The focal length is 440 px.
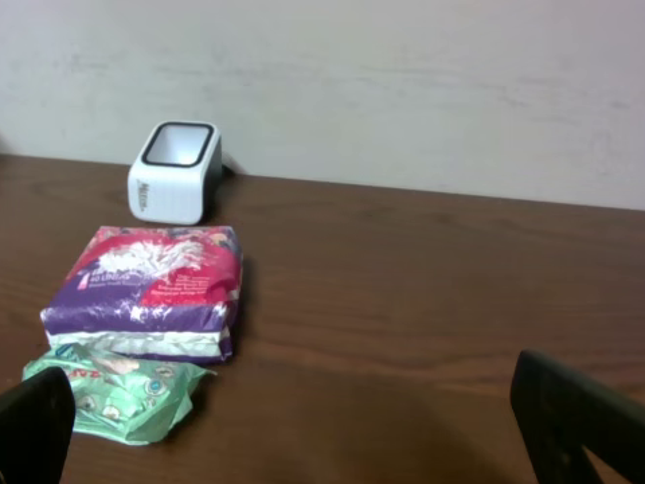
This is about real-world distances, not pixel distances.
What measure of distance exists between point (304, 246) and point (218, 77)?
27.2 centimetres

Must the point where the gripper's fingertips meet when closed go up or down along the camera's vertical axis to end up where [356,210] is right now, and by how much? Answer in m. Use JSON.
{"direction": "up", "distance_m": 0.074}

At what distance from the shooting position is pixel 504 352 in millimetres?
355

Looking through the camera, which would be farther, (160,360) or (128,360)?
(160,360)

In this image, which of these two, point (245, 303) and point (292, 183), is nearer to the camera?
point (245, 303)

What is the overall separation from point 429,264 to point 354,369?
0.562 ft

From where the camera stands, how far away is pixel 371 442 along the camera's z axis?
10.85 inches

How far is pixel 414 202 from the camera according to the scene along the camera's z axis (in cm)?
58.5

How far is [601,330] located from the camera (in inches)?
15.25

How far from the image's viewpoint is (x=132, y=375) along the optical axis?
0.25 meters

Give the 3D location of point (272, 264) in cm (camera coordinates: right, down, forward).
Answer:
(-5.1, 2.2, 43.8)

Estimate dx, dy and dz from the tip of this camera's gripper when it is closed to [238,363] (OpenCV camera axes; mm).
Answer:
(-54, 56, 227)

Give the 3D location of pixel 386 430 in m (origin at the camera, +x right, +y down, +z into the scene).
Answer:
(0.040, 0.121, 0.284)

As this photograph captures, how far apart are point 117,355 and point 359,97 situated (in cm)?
43.2

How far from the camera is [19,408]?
7.2 cm

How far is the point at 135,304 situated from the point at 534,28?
0.52 metres

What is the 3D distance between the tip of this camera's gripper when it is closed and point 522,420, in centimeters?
5.2

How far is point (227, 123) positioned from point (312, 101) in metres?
0.12

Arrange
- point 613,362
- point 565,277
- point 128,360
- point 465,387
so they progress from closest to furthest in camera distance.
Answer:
point 128,360 < point 465,387 < point 613,362 < point 565,277

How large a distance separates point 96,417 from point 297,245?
270 mm

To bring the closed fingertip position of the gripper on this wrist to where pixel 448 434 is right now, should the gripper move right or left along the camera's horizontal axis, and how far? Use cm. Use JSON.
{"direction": "right", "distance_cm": 8.9}

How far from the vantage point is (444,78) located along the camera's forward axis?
1.790 ft

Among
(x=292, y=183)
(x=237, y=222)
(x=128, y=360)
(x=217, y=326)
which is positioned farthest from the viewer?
(x=292, y=183)

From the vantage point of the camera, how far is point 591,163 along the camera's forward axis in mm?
583

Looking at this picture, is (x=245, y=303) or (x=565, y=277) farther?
(x=565, y=277)

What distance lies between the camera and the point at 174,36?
1.796 feet

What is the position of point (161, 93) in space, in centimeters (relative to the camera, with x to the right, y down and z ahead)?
(-22.3, -20.6, 58.4)
